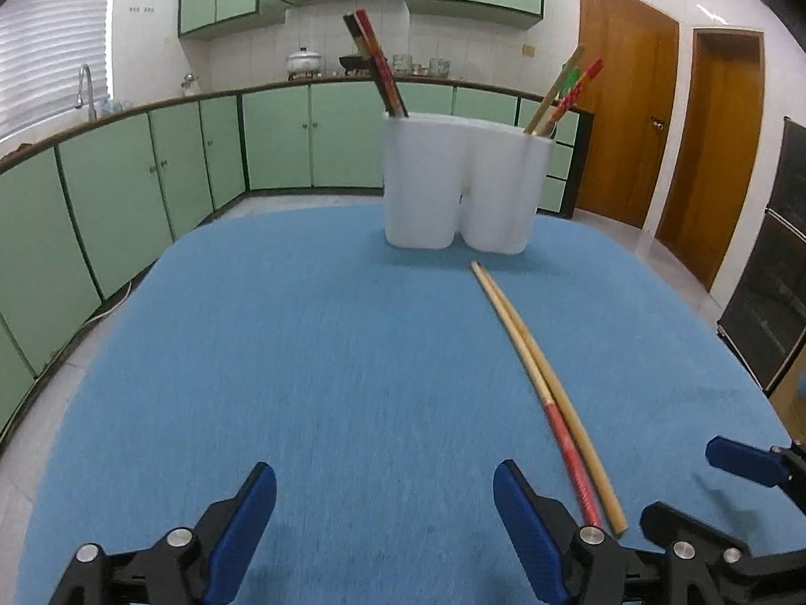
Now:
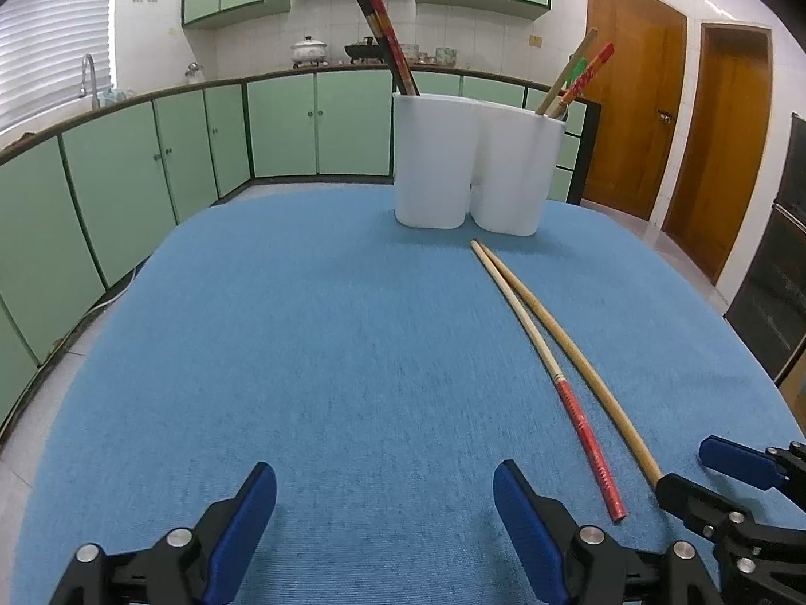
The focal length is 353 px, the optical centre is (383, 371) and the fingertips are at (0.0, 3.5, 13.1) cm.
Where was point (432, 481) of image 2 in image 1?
[415, 504]
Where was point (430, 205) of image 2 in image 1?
[419, 225]
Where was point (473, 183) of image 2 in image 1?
[461, 203]
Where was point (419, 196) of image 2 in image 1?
[408, 218]
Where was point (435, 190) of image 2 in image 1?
[423, 211]
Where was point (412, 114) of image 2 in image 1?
[401, 137]
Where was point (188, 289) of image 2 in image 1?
[183, 311]
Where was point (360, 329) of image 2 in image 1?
[348, 352]
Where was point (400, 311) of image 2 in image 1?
[389, 334]
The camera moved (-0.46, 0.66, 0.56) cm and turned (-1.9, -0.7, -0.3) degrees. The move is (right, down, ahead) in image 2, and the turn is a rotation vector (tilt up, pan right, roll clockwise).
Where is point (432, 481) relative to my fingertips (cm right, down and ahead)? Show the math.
Same point in image 1: (415, 504)
Lens distortion: small
Corrected for the turn = (415, 504) rotated by (1.9, 0.7, 0.3) degrees = (418, 491)
Disparity in x = 418 − 432 = -14 px
Pixels from centre = 418 − 383 = 35 px
Depth = (focal length × move right − pixels from centre × move ahead) ÷ disparity = (353 × (-0.46) − 35 × 0.56) ÷ (-14) = (-162.38 − 19.6) ÷ (-14) = -181.98 ÷ (-14) = 13.0 cm
Right of the camera ≈ 1.9 cm
Down from the camera ≈ 4.3 cm
From the fingertips = (right, down, depth) − fingertips = (1.9, 4.3, 13.0) − (0.0, 3.5, 13.1) = (1.9, 0.8, -0.1) cm
If I closed now, would that point be between the fingertips? yes
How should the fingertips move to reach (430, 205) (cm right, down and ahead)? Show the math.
Same point in image 1: (419, 225)
Lens distortion: small
Corrected for the turn = (419, 225) rotated by (1.9, 0.7, 0.3) degrees = (425, 211)
Disparity in y = 211 − 205 = 6 px, too small to triangulate
Estimated depth ≈ 27.9 cm
Right of the camera ≈ 4.0 cm
Down from the camera ≈ -14.4 cm
From the fingertips = (right, down, depth) − fingertips = (4.0, -14.4, 27.9) − (0.0, 3.5, 13.1) = (4.0, -17.9, 14.8) cm
If I closed now, would that point be between the fingertips? no
